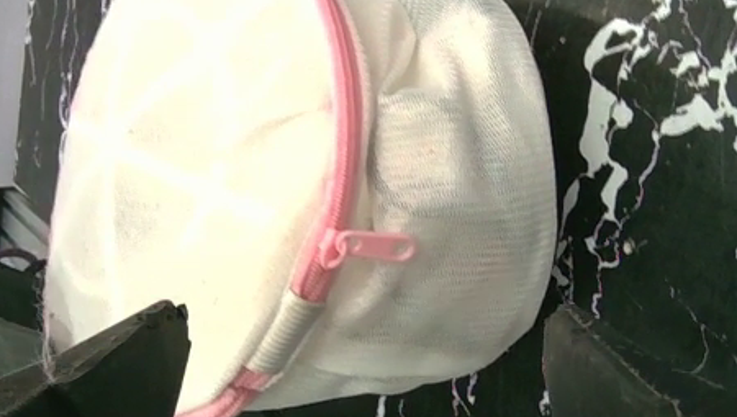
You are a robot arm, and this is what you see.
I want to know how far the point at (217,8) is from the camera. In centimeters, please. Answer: 20.8
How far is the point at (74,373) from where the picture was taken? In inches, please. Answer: 4.0
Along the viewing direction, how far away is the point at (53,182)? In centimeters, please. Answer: 59.9
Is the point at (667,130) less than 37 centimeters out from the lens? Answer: Yep
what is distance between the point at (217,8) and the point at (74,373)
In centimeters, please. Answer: 13.4
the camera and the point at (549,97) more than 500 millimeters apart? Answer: Nope
